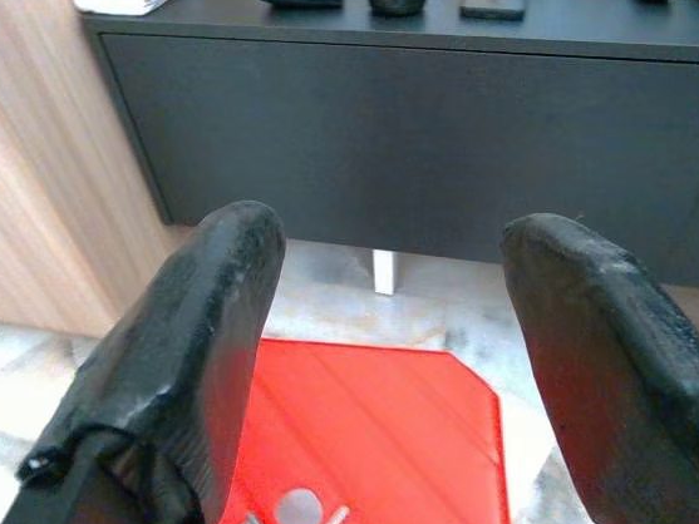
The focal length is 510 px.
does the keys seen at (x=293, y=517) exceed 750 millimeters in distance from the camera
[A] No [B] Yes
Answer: A
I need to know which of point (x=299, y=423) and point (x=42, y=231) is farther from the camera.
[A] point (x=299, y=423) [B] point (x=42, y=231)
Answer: B
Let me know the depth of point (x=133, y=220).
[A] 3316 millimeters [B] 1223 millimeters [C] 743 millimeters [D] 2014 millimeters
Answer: C
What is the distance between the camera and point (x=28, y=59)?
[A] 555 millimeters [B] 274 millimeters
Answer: A
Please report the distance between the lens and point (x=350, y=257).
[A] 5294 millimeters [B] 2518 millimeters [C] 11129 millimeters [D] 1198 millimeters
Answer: D
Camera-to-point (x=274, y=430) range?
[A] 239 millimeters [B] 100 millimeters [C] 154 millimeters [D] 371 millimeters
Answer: D
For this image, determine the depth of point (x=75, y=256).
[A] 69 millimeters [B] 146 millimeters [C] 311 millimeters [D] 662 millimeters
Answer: D
